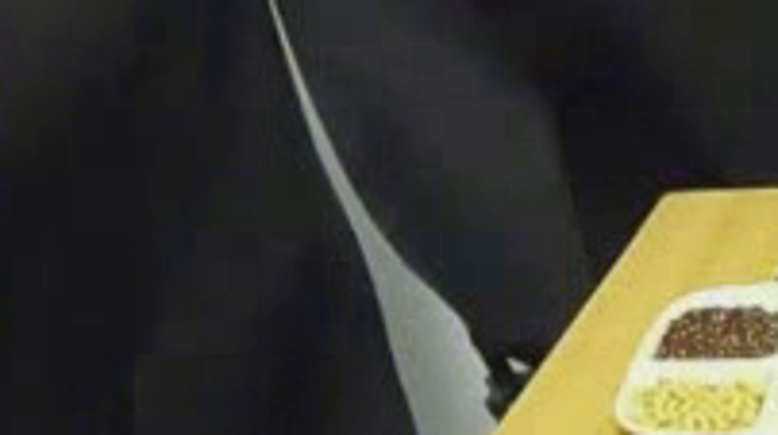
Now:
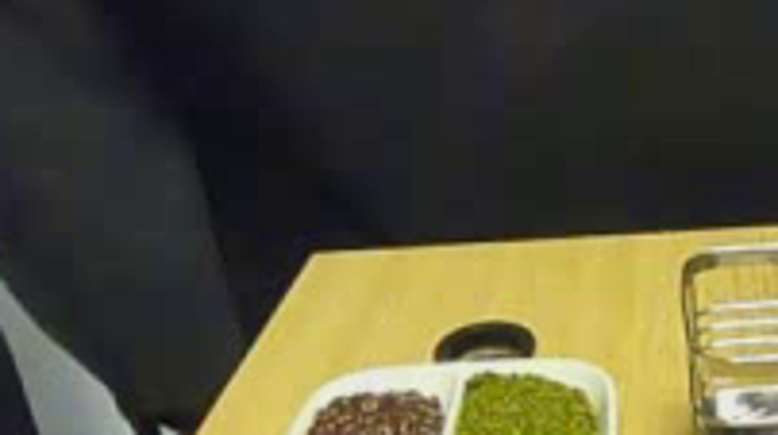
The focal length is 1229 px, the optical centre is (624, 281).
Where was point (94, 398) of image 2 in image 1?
[448, 327]
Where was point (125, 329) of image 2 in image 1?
[478, 264]
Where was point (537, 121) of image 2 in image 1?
out of view
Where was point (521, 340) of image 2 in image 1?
out of view
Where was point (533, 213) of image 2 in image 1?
out of view
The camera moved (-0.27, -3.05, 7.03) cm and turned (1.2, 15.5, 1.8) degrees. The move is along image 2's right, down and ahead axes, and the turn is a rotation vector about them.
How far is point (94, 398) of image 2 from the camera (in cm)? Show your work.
In image 1: (448, 327)
Lens distortion: too large to triangulate
Depth by eye ≈ 100.4 cm
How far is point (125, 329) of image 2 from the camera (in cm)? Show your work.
In image 1: (478, 264)
Lens distortion: too large to triangulate
Depth by eye ≈ 96.7 cm
